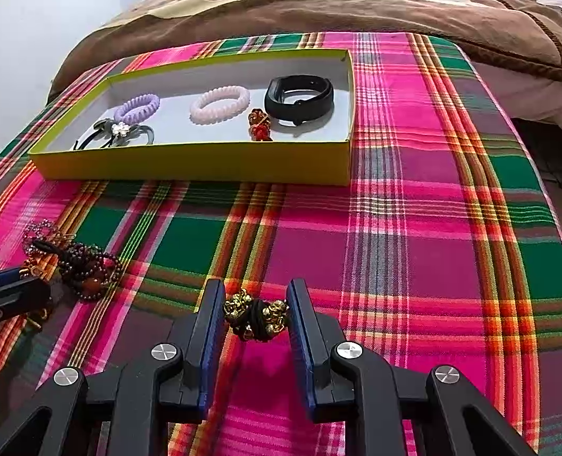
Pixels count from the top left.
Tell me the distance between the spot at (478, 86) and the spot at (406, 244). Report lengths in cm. 22cm.
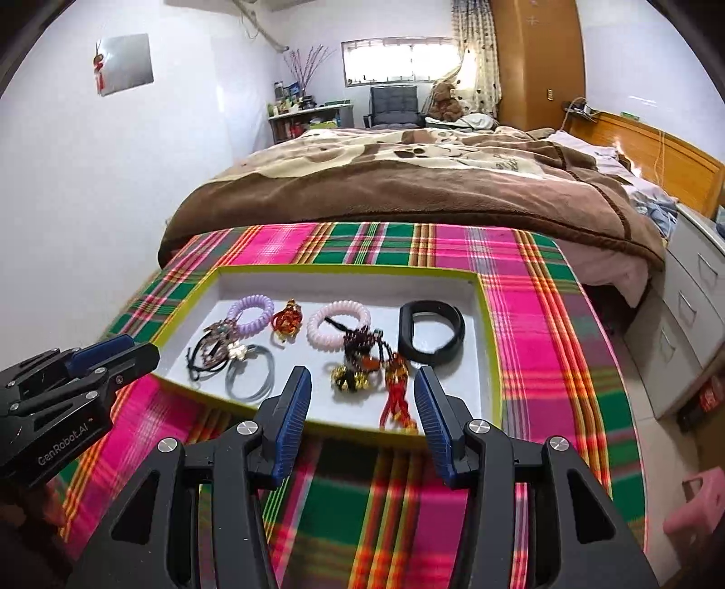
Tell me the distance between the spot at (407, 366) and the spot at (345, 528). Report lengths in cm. 13cm.
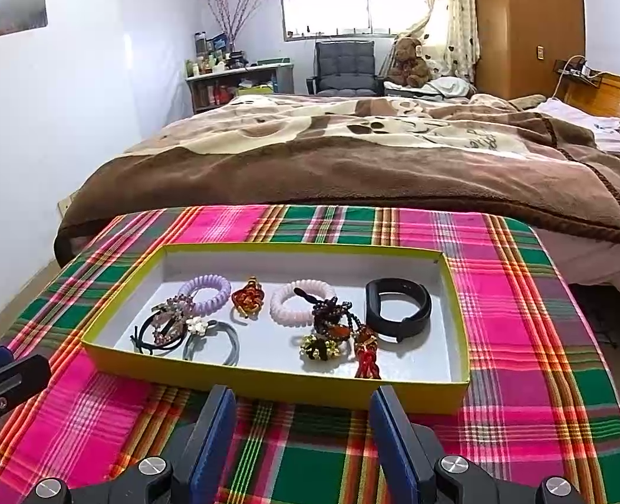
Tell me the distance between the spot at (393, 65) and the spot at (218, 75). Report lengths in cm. 133cm.
